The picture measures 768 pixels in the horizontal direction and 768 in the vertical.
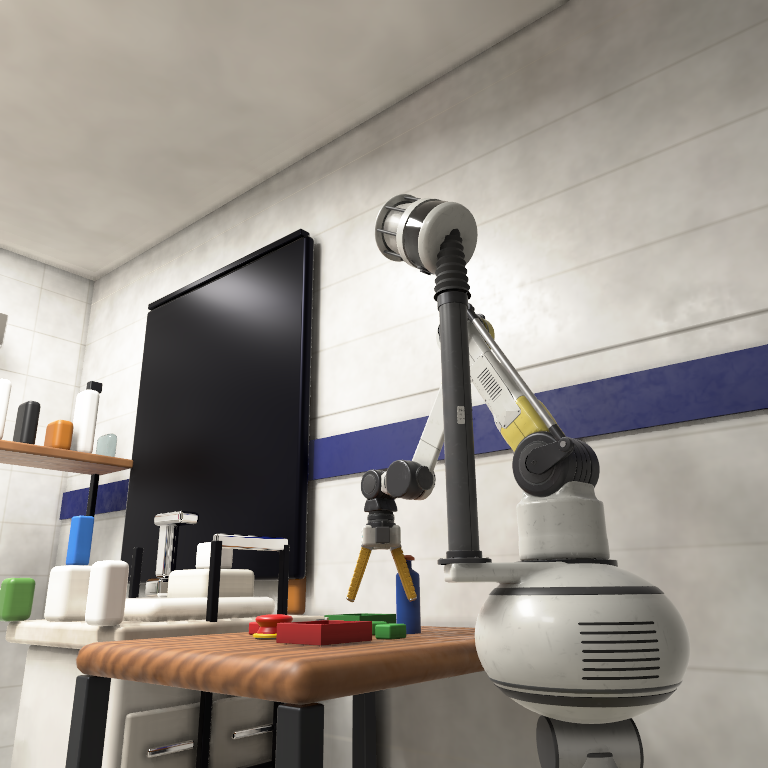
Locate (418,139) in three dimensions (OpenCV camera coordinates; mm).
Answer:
(122, -868, 2304)

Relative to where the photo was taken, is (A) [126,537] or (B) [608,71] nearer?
(B) [608,71]

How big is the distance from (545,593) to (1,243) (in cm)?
342.7

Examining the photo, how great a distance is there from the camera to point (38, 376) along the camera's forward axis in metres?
3.427

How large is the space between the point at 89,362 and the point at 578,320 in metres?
2.829

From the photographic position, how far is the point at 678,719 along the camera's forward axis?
1380 mm

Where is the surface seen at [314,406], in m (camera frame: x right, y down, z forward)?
(-0.250, 0.081, 2.333)

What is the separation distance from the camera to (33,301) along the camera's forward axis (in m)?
3.486

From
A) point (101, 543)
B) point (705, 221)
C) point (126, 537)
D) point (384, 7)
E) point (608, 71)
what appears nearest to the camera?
point (705, 221)

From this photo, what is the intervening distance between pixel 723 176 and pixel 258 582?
1902 millimetres

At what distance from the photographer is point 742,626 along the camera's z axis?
1.344 metres

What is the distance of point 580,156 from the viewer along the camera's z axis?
6.093 feet

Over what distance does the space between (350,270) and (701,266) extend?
1.209 meters

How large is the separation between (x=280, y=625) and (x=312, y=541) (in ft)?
3.186

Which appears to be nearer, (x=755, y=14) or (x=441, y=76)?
(x=755, y=14)

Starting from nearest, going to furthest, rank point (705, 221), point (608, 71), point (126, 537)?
point (705, 221) → point (608, 71) → point (126, 537)

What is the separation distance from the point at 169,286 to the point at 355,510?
1722mm

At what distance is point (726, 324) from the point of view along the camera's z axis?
1500 mm

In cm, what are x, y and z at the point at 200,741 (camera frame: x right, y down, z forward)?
(-46.2, 90.0, 163.5)

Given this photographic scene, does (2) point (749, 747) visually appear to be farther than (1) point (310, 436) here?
No

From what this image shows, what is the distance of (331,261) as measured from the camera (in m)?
2.457

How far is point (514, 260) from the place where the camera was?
6.302 feet

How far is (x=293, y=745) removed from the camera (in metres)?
0.887
